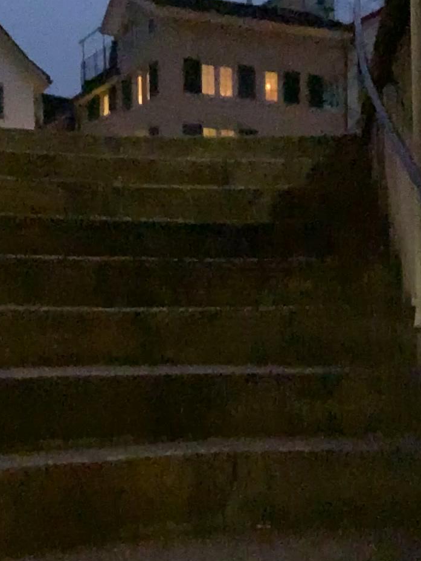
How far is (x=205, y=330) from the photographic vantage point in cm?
277

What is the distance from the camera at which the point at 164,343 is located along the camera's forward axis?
105 inches

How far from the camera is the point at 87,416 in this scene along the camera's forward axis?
231 centimetres

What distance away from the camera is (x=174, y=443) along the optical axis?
2.21 metres

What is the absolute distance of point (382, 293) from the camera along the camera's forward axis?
305 cm

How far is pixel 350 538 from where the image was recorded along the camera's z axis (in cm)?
197

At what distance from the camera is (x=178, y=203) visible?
3.58 metres
